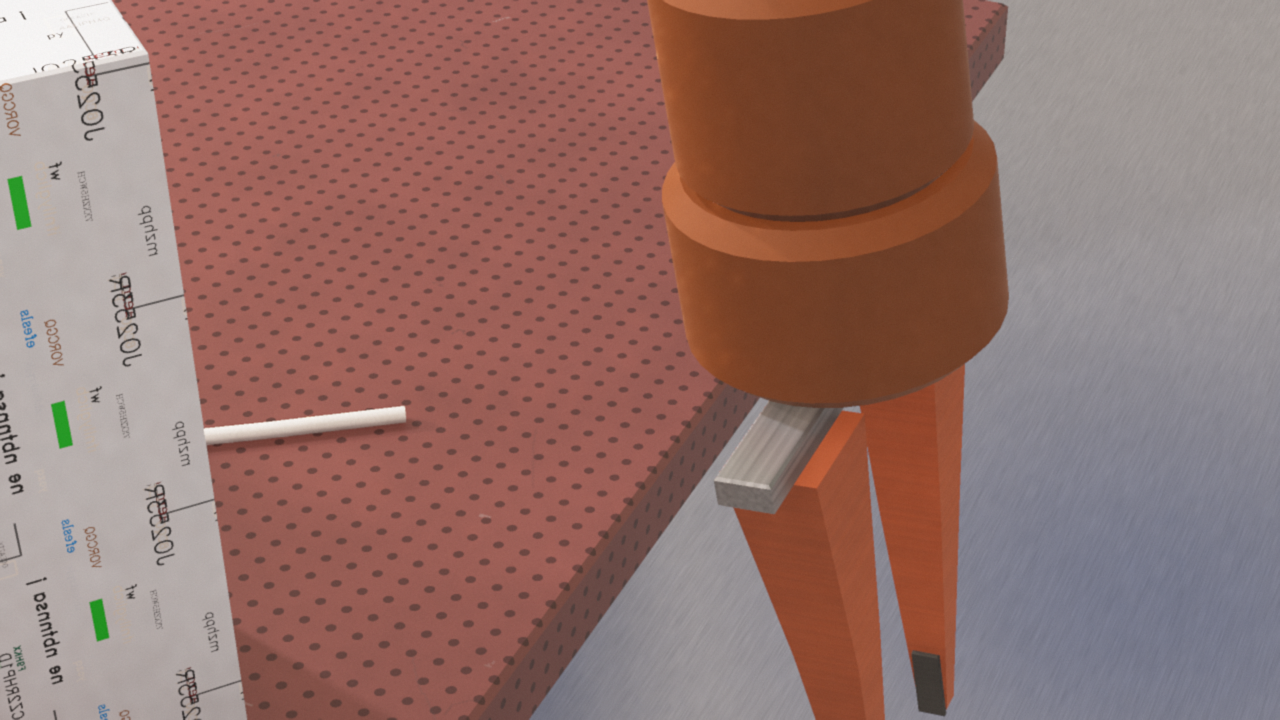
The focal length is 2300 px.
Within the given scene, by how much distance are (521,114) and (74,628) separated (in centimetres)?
37.7

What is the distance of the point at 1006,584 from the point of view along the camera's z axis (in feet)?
5.99

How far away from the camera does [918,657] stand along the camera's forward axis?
469 millimetres

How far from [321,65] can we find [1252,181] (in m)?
1.61

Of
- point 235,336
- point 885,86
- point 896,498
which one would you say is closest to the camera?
point 885,86

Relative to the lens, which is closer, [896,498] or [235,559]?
[896,498]

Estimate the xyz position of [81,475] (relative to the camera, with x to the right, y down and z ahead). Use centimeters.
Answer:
(-12.8, 2.7, 52.8)

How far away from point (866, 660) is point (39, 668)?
0.749 ft

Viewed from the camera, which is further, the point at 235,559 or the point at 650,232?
the point at 650,232

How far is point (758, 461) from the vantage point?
14.90 inches

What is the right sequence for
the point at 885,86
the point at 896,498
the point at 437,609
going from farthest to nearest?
the point at 437,609, the point at 896,498, the point at 885,86

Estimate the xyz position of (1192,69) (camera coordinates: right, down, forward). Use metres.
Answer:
(0.612, -0.322, 2.545)

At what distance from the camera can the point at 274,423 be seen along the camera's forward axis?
27.84 inches

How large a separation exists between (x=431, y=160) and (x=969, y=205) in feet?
1.63

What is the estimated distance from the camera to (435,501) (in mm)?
682

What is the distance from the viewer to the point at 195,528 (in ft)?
1.80

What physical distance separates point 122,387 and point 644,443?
220 millimetres

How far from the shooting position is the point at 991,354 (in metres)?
2.09

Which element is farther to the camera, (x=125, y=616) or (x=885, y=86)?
(x=125, y=616)

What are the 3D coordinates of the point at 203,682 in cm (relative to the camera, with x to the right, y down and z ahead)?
(-10.9, 8.1, 57.6)

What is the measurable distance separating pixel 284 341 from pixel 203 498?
0.21 m

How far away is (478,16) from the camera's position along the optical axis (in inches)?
37.39

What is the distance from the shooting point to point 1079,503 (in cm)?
190.9
